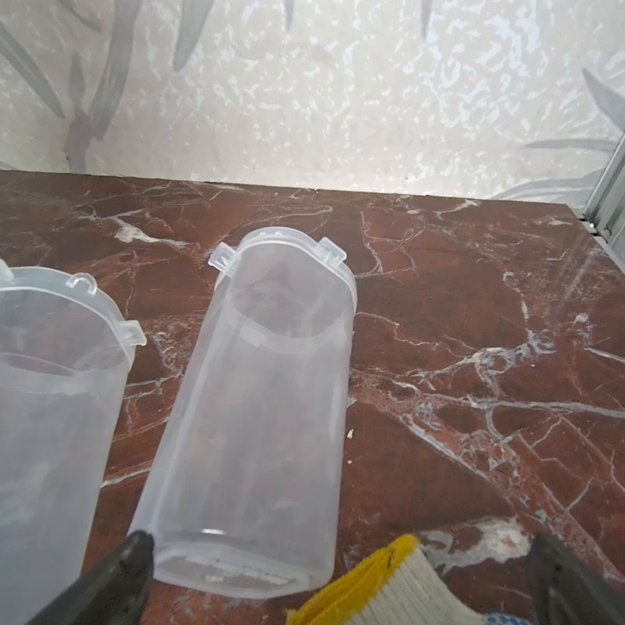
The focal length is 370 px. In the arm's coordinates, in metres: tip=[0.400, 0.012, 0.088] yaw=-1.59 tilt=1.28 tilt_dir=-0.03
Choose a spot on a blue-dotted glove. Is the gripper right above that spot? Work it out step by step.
Blue-dotted glove: pixel (393, 610)
Going straight down, the gripper lands at: (329, 617)
Error right in the image ~ 0.024 m
Error up in the image ~ 0.003 m
Image right, in the arm's axes = (cos(yaw), sin(yaw)) = (cos(-1.59), sin(-1.59)) = (-0.019, -1.000)
Image up, in the arm's axes = (-sin(yaw), cos(yaw)) = (1.000, -0.019)
Move = error right * image right + error up * image up = 0.024 * (-0.019, -1.000) + 0.003 * (1.000, -0.019) = (0.003, -0.024) m
Target = tip + move = (0.400, 0.012) + (0.003, -0.024) = (0.403, -0.012) m
Distance to move = sqrt(0.003**2 + (-0.024)**2) = 0.024 m
Lined up (within 0.02 m)? 0.024 >= 0.02, so no
